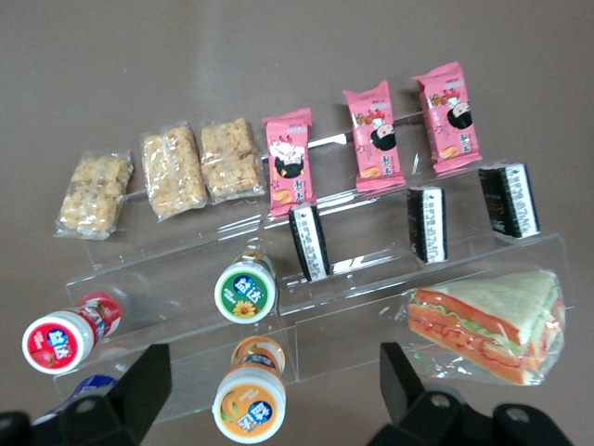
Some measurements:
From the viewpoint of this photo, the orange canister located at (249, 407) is 10.5 inches away.
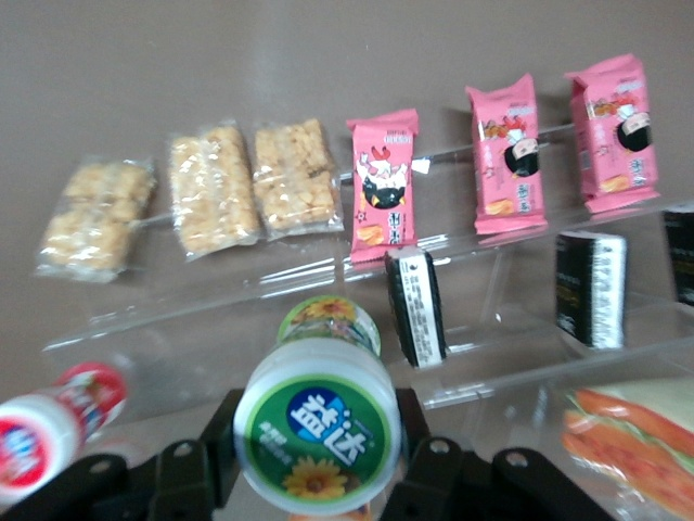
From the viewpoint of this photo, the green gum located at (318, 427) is 5.0 inches away.
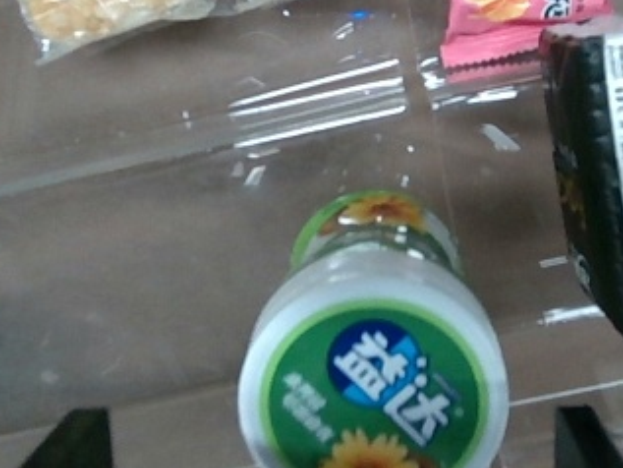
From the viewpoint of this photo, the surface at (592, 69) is 6.3 inches away.
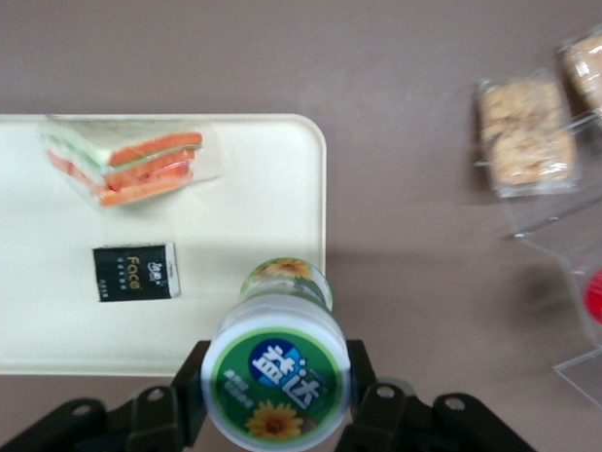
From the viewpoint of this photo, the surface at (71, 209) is 15.1 inches away.
